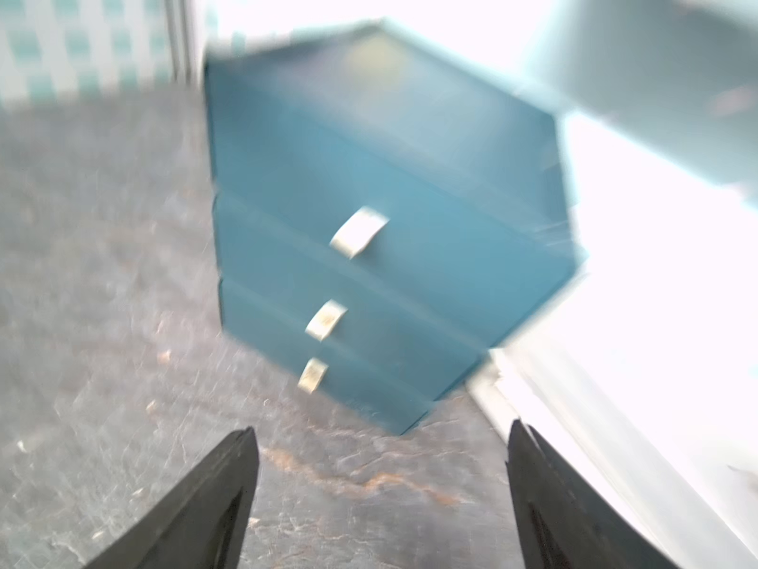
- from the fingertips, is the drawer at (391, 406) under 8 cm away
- No
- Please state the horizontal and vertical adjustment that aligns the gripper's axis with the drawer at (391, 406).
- Right 1.0 cm, down 10.6 cm
